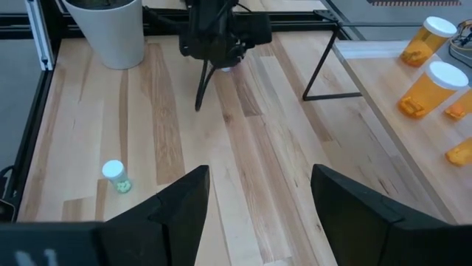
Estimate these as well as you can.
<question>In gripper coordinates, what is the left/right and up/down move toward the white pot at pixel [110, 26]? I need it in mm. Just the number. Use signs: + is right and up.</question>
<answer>(-238, 86)</answer>
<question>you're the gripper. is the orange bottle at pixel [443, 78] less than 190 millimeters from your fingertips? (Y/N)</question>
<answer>N</answer>
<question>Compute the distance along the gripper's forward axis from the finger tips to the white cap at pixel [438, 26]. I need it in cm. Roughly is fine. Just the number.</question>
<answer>30</answer>
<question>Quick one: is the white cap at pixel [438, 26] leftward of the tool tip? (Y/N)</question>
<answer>N</answer>
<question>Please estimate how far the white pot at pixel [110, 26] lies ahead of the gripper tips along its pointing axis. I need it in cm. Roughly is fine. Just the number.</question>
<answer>36</answer>
